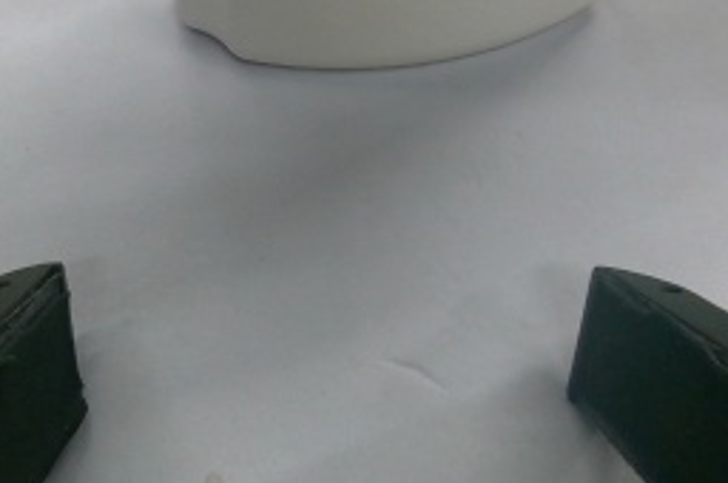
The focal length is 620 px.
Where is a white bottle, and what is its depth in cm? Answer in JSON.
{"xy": [294, 18], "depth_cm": 12.6}
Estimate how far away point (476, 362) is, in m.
0.106
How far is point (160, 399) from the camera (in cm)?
10.3
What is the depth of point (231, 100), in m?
0.130
